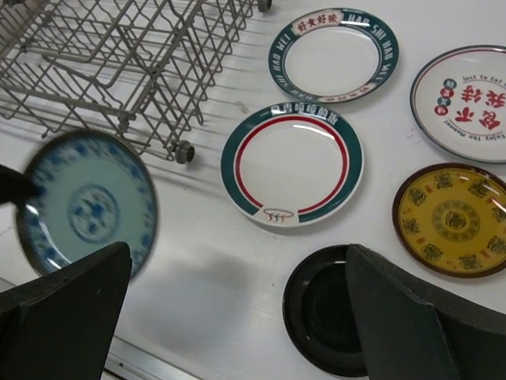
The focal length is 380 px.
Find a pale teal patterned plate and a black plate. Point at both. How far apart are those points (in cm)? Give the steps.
Pale teal patterned plate: pixel (95, 201), depth: about 34.3 cm
Black plate: pixel (317, 316), depth: about 45.2 cm
Offset across the image: about 26.1 cm
Depth offset = 45.2 - 34.3 = 10.9 cm
Distance = sqrt(offset across the image^2 + depth offset^2) = sqrt(26.1^2 + 10.9^2) = 28.3 cm
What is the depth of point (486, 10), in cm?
59.1
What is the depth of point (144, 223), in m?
0.32
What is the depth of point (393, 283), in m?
0.10
